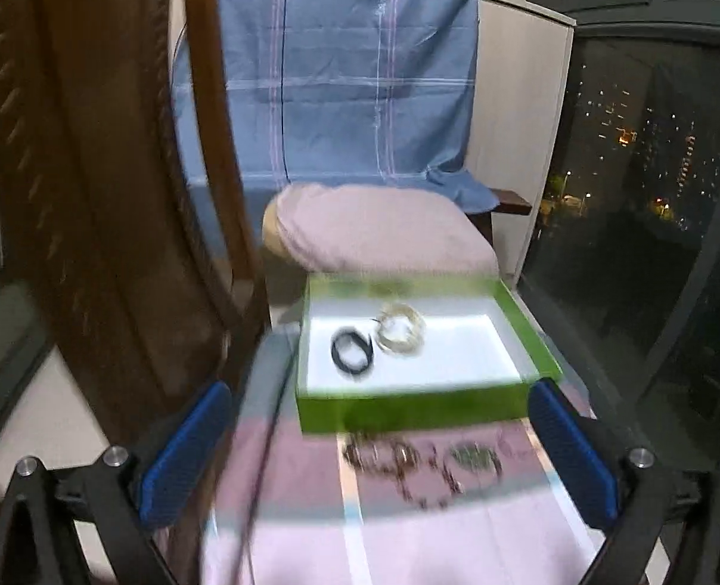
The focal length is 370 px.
At what distance from the camera does the surface at <95, 361> appear? approx. 148 mm
Between the surface at <471, 312> and the surface at <437, 15>, how much farther out is the latter? approx. 305 mm
How much further from the lens than the surface at <282, 28> is the surface at <517, 243>? approx. 488 mm
Now find how far the surface at <340, 189> is from the surface at <437, 15>. approx. 642 mm
Which one is more in the foreground, the surface at <360, 569> or the surface at <340, 189>? the surface at <360, 569>
Straight-line distance, the surface at <282, 28> to the surface at <517, 243>? approx. 1121 mm
